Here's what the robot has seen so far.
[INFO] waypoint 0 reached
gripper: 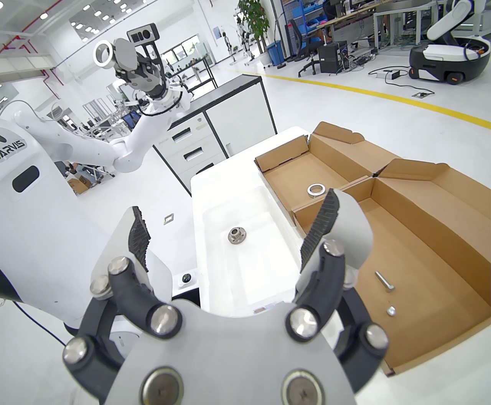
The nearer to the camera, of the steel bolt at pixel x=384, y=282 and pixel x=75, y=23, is the steel bolt at pixel x=384, y=282.
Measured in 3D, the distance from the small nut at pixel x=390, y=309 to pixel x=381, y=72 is 335.5 cm.
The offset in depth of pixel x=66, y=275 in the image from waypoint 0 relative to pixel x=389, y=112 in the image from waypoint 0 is -140.5 cm.
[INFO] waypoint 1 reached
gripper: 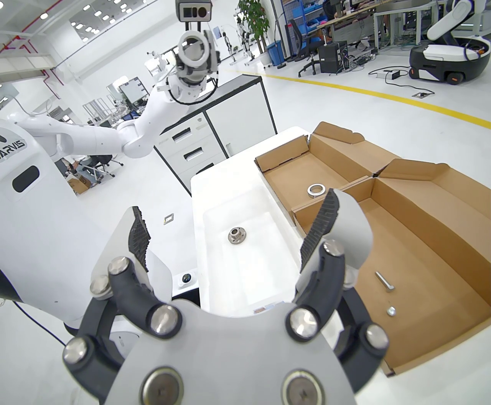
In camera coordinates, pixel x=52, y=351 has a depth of 137.0 cm.
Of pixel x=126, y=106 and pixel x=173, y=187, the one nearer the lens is pixel x=173, y=187.
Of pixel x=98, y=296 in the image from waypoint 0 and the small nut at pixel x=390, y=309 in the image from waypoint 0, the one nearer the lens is pixel x=98, y=296 in the image from waypoint 0.
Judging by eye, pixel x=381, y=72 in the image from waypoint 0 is 239.6 cm from the camera.
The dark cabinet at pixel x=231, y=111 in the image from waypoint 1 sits 106.6 cm from the camera.
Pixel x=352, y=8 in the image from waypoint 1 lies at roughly 270.9 cm from the camera.
